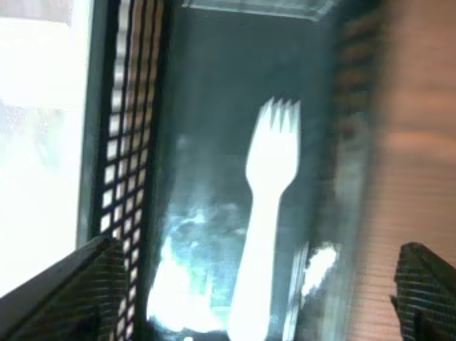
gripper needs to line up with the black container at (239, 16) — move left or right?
left
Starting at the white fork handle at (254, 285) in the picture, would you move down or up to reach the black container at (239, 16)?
up
